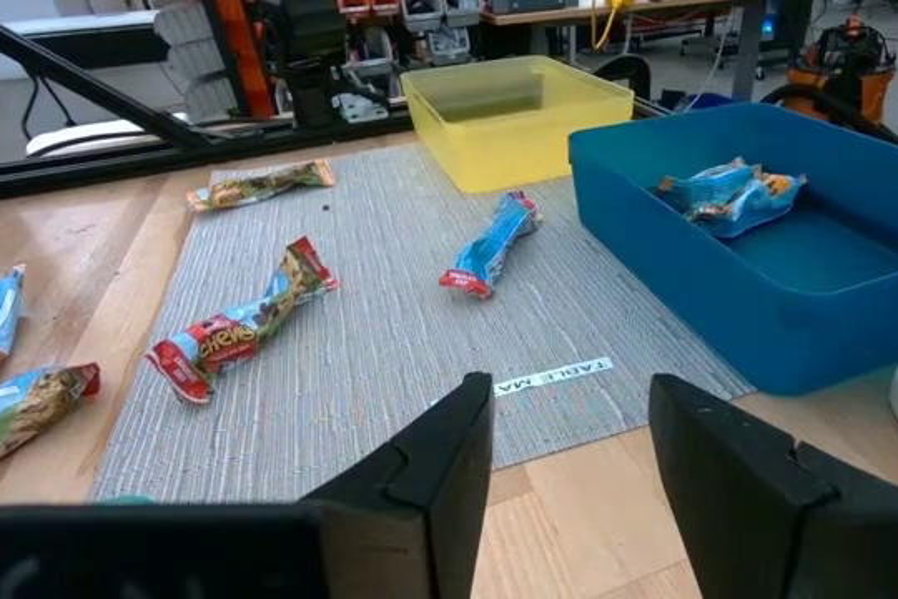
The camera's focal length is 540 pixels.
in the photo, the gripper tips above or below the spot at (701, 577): Above.
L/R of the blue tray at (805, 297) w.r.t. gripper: Right.
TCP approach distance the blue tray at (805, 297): 12 cm.
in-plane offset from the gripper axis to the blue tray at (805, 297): Right: 11 cm and down: 2 cm.
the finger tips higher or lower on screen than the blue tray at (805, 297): Lower.
